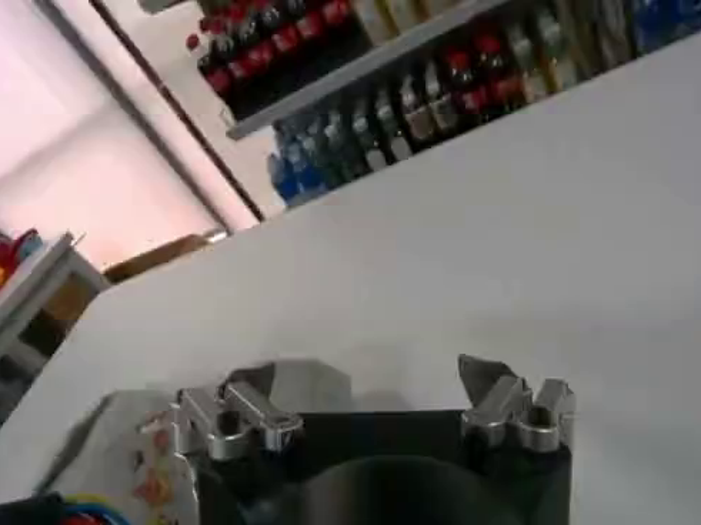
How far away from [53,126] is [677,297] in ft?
8.050

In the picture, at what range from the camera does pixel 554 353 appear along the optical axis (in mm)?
255

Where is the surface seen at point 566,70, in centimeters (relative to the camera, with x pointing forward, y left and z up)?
(111.3, -51.1, 45.4)

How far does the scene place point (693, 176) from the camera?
29.3cm

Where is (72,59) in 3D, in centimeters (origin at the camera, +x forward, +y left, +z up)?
(189.1, 110.7, 80.7)

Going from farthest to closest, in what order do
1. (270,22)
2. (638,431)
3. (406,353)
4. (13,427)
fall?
(270,22), (13,427), (406,353), (638,431)

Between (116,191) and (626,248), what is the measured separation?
241.8 cm

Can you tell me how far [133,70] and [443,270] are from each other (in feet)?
6.390

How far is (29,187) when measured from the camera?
2.328m

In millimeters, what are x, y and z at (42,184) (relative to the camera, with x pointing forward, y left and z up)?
(2308, 1502, 377)

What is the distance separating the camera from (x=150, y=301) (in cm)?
58.0

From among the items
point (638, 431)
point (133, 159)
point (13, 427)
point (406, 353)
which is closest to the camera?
point (638, 431)

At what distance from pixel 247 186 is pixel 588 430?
2.091 m

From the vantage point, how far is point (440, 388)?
27.7 cm

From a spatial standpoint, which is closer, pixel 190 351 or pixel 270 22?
pixel 190 351

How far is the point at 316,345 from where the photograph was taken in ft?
1.191

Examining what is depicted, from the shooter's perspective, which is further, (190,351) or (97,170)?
(97,170)

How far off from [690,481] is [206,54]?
1307mm

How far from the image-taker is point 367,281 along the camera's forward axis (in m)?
0.387

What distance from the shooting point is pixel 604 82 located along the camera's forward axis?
416 mm

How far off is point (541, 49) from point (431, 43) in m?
0.304

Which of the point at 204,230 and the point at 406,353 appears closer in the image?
the point at 406,353

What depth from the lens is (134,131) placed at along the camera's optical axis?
206.7 cm
